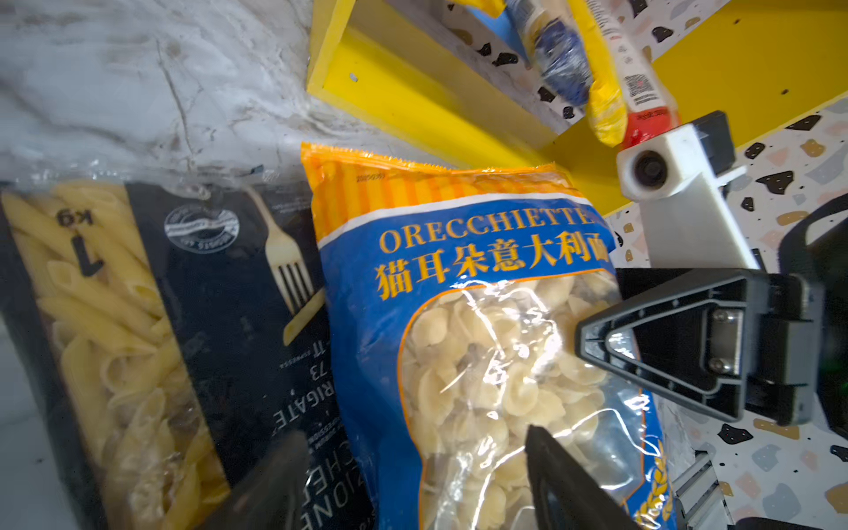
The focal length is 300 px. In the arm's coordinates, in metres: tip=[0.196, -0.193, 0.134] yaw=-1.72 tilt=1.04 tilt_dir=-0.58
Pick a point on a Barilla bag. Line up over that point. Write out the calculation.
Barilla bag: at (469, 269)
Going straight down, the gripper lands at: (327, 444)
Error right in the image ≈ 0.032 m
Error up in the image ≈ 0.070 m
Image right, in the arm's axes = (cos(yaw), sin(yaw)) = (cos(-1.72), sin(-1.72)) = (-0.149, -0.989)
Image up, in the arm's axes = (-sin(yaw), cos(yaw)) = (0.989, -0.149)
Move = error right · image right + error up · image up = 0.032 · (-0.149, -0.989) + 0.070 · (0.989, -0.149) = (0.064, -0.042) m
New position = tip + move = (0.196, -0.193) + (0.064, -0.042) = (0.260, -0.235) m
Length of the move = √(0.064² + (-0.042)²) = 0.077 m
Lined up already (within 0.02 m)? 0.077 ≥ 0.02, so no
